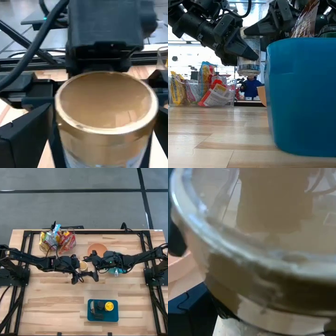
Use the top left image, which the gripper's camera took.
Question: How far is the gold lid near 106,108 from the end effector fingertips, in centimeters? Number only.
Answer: 1.3

